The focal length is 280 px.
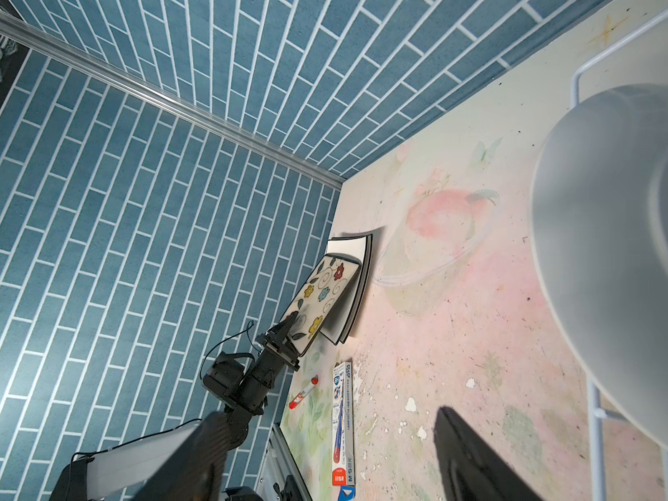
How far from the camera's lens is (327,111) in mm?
657

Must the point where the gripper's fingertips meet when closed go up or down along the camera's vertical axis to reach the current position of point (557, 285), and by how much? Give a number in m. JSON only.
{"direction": "up", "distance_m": 0.040}

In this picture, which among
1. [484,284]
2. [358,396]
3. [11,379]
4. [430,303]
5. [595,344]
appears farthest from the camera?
[11,379]

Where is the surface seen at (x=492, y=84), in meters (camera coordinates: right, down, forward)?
(0.236, -0.232, 0.440)

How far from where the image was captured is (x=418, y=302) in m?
0.436

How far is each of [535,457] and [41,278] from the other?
0.950m

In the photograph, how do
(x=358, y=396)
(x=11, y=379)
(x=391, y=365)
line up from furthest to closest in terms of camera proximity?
(x=11, y=379) → (x=358, y=396) → (x=391, y=365)

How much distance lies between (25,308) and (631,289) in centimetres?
97.4

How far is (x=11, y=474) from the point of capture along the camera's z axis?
58.5cm

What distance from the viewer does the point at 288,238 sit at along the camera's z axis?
2.913ft

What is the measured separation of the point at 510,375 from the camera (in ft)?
0.937

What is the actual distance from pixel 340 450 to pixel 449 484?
47.0 centimetres

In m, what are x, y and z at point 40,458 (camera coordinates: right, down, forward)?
(-0.675, 0.446, 0.607)

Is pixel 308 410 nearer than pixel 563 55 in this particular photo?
No

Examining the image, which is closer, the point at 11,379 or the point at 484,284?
the point at 484,284

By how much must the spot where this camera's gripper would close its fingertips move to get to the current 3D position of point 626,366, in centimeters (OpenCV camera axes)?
(12.1, -1.1, 2.3)

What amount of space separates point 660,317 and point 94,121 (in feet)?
3.270

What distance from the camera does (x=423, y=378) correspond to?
1.247 feet

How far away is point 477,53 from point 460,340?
1.298 feet

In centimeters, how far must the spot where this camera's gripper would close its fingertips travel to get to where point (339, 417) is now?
47.5

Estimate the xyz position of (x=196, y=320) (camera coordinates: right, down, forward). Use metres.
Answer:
(-0.382, 0.182, 0.761)

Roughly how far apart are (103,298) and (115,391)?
0.218 metres

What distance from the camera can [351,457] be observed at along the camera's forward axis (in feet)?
1.488

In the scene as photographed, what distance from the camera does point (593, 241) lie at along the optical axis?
0.414 ft

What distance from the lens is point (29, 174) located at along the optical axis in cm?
64.3

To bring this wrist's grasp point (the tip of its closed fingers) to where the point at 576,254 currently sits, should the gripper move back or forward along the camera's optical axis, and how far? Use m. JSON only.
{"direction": "forward", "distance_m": 0.034}

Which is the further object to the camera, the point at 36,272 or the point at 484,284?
the point at 36,272
